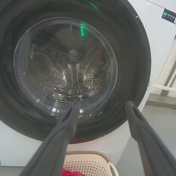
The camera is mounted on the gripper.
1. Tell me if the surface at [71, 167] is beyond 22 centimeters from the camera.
Yep.
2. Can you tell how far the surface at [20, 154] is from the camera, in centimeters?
48.9 centimeters.
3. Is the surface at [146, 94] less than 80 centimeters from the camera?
Yep.
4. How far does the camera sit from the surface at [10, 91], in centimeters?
39.6 centimeters.
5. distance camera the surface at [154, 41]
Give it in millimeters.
343 millimeters.
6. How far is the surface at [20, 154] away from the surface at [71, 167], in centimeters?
21.3 centimeters.
